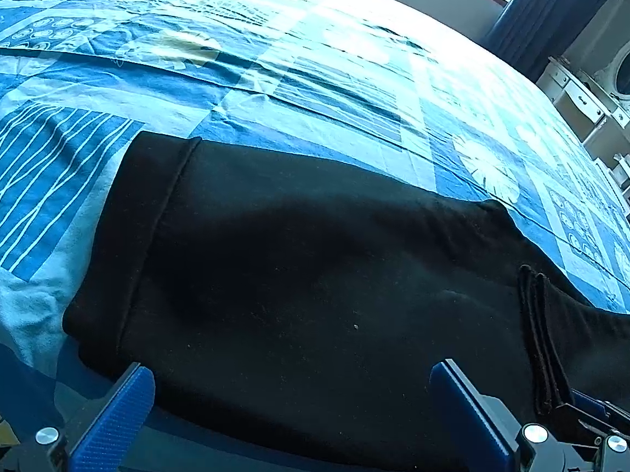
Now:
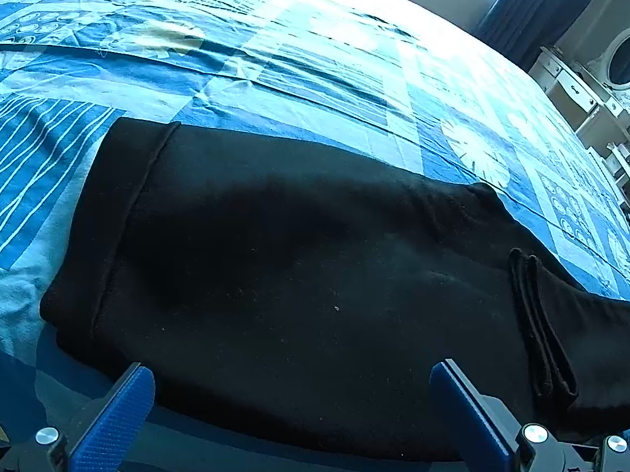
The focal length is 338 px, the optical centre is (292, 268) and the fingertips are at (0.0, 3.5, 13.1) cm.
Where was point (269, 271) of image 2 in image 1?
[292, 291]
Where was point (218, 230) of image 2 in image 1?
[242, 249]
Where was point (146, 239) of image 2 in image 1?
[171, 257]
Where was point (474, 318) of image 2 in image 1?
[484, 335]
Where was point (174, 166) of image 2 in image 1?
[197, 183]
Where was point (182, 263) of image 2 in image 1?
[207, 281]
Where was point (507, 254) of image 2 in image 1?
[517, 271]
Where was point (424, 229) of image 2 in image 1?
[439, 248]
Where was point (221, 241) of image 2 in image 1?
[245, 260]
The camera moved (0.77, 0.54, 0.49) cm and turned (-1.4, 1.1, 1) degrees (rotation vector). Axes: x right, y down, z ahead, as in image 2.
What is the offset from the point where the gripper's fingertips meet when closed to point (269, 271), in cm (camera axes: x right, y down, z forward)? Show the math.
Match in image 1: (292, 291)
Lens distortion: small
With the camera's turn undone = (292, 291) rotated by (1.4, -1.1, -1) degrees = (286, 283)
Parallax in x = 286 - 269 = 17 px
Pixels from centre = 286 - 292 = -6 px
Depth = (focal length * move right - pixels from centre * move ahead) / parallax = (338 * 0.77 - (-6) * 0.49) / 17 = (260.26 - (-2.94)) / 17 = 263.2 / 17 = 15.5 cm
Right of the camera = (x - centre x) * depth / focal length = (269 - 292) * 15.5 / 338 = -1.1 cm
Down from the camera = (y - centre y) * depth / focal length = (271 - 268) * 15.5 / 338 = 0.1 cm
Offset = (right, down, depth) - fingertips = (-1.1, 0.1, 15.5) - (0.0, 3.5, 13.1) = (-1.1, -3.4, 2.4) cm
Between the fingers? no
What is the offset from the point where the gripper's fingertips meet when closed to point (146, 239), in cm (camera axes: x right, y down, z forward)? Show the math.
Match in image 1: (171, 257)
Lens distortion: too large to triangulate
Depth: about 14.5 cm
Right of the camera: about -6.7 cm
Down from the camera: about -1.4 cm
Offset = (right, down, depth) - fingertips = (-6.7, -1.4, 14.5) - (0.0, 3.5, 13.1) = (-6.7, -4.9, 1.4) cm
Between the fingers? no
